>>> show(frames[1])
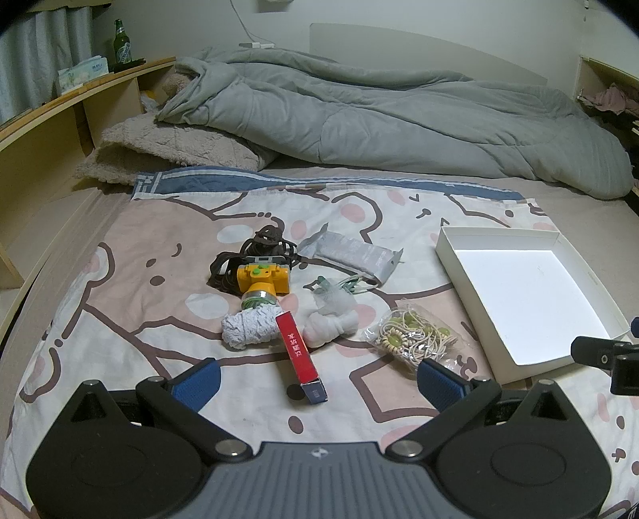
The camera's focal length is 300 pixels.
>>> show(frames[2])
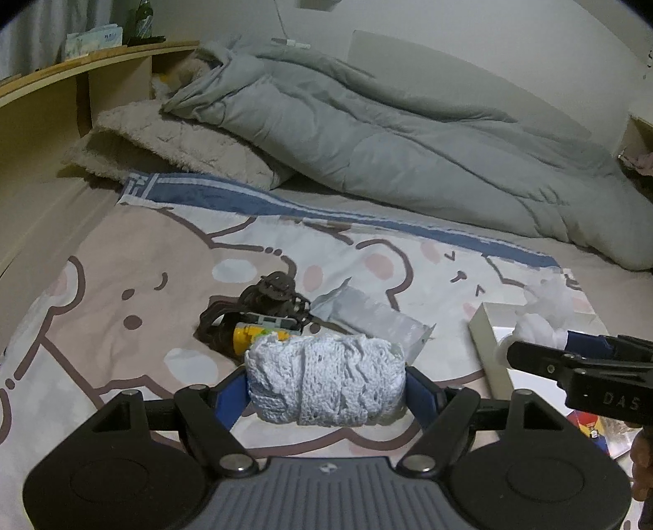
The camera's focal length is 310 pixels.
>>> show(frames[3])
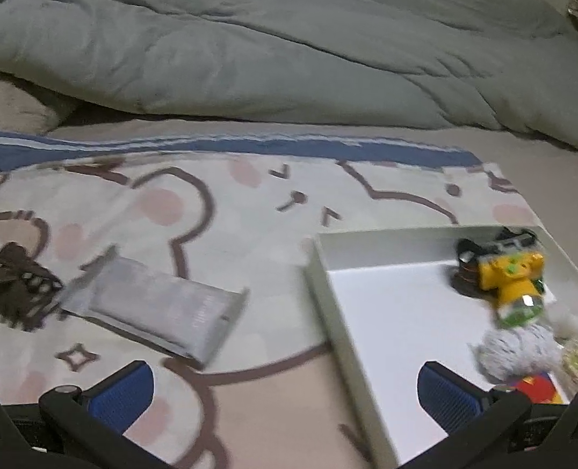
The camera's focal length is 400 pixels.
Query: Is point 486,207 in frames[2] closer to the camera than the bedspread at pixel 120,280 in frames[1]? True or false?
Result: False.
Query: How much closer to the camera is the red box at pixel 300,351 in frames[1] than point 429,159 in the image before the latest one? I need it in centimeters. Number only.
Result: 39.1
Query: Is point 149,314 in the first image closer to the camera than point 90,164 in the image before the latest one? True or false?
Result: True.
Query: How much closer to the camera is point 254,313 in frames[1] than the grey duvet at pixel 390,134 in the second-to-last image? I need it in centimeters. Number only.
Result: 36.4
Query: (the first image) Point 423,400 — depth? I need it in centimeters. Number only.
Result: 30.5
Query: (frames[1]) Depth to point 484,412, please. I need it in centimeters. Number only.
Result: 7.5
